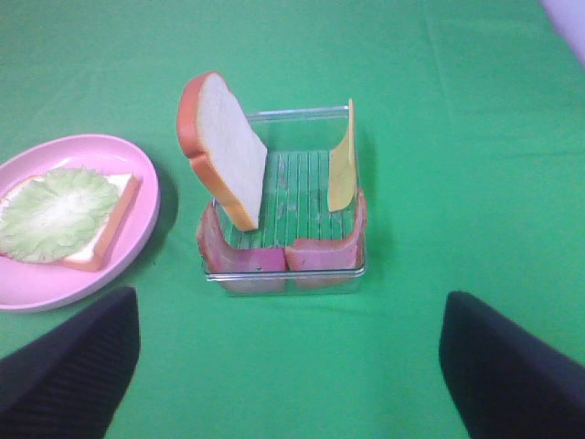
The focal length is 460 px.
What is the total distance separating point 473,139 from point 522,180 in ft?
0.222

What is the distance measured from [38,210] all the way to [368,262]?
0.327 meters

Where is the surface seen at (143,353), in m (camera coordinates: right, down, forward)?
(-0.124, 0.125, 0.383)

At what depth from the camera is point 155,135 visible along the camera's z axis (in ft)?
1.782

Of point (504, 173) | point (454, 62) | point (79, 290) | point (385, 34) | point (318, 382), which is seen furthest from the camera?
point (385, 34)

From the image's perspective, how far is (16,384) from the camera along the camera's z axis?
0.072 metres

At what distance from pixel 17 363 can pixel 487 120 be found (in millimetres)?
505

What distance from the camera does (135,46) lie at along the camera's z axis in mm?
663

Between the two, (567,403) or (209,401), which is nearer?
(567,403)

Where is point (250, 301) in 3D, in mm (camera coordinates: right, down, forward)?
(-37, 86, 400)

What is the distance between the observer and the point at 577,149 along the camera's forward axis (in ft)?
1.509

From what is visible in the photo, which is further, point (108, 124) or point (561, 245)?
point (108, 124)

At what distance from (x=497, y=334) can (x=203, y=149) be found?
0.983ft

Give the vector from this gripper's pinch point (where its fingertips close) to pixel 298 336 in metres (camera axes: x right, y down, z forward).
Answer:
(0.004, 0.078, 0.256)

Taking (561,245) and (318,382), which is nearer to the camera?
(318,382)

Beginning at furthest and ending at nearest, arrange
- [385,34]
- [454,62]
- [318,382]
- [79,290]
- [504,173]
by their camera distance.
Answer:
[385,34], [454,62], [504,173], [79,290], [318,382]

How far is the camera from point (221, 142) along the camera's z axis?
1.296 feet

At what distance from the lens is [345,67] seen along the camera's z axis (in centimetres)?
58.1

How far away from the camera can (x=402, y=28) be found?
615 millimetres

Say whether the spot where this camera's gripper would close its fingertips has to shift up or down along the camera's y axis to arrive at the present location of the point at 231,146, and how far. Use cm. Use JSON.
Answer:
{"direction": "up", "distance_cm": 8.3}

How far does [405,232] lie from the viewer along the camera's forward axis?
16.68 inches

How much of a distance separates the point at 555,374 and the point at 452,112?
468 millimetres

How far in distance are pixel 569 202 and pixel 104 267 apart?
0.432 meters

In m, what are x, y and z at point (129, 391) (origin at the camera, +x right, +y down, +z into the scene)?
(-0.130, 0.150, 0.366)

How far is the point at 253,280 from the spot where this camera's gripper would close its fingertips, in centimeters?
25.3

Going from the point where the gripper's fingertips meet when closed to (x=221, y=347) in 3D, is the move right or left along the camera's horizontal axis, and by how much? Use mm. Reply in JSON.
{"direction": "left", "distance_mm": 59}

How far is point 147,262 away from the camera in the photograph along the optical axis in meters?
0.437
